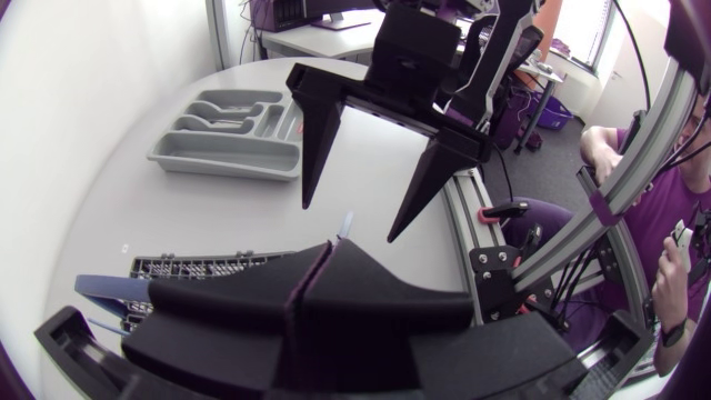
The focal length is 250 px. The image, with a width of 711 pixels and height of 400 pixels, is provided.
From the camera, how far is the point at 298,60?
87.0cm

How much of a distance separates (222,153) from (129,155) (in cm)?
32.8

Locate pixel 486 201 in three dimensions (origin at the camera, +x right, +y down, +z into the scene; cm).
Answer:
(25.8, 3.7, 41.0)

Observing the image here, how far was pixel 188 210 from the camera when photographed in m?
0.410

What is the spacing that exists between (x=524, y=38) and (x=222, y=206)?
4.389 feet

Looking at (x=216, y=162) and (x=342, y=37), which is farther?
(x=342, y=37)

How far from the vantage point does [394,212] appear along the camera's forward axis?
0.435 m

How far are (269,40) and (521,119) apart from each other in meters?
1.768

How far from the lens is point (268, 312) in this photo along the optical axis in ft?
0.126

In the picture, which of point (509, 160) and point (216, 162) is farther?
point (509, 160)

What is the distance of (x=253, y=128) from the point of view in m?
0.502

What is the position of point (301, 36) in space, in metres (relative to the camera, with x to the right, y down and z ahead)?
(-0.220, -0.734, 1.112)

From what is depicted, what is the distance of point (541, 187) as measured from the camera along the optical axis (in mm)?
1503

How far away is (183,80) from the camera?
0.884 m

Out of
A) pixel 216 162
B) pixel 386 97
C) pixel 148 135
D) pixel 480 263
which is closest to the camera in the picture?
pixel 386 97

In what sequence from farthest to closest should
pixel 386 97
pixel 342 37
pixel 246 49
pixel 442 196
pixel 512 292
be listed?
pixel 246 49 > pixel 342 37 > pixel 442 196 > pixel 512 292 > pixel 386 97

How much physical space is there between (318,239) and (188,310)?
0.362 m

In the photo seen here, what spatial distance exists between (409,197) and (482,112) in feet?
1.027

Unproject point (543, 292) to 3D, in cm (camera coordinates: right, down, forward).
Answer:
(31.4, 17.6, 27.7)

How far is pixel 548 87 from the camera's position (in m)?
1.298

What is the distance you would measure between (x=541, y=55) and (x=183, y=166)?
2329 millimetres

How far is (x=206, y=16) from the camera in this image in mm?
906

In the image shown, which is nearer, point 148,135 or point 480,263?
point 480,263
